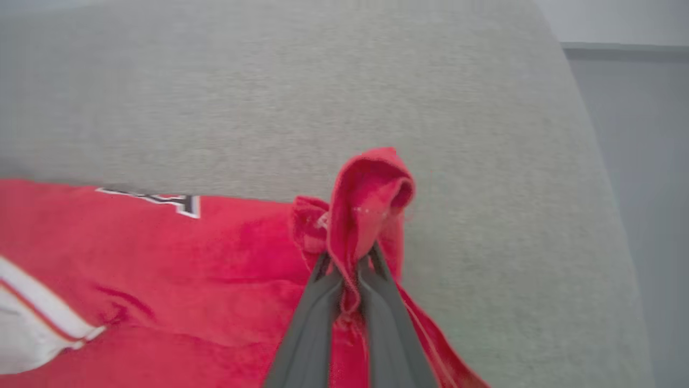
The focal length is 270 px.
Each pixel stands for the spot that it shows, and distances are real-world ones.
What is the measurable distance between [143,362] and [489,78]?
0.325 m

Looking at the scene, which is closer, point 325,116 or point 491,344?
point 491,344

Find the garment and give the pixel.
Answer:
[372,200]

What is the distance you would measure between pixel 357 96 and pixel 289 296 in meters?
0.162

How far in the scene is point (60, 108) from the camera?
0.235m

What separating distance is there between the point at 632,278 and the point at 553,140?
108 mm

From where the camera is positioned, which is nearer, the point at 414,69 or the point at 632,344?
the point at 632,344

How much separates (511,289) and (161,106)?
30.5 centimetres

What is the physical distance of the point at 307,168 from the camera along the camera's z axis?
19.8 cm

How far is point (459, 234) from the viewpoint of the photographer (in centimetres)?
18.1

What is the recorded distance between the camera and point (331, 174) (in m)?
0.195

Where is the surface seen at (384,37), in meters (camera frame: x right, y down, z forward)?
(0.039, -0.148, 0.251)

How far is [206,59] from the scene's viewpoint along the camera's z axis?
24.7 centimetres

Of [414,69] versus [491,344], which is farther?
[414,69]

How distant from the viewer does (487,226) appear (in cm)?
18.2

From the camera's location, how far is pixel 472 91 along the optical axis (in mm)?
224

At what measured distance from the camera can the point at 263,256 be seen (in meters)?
0.162

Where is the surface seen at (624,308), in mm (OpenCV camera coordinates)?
(180, 74, 161)
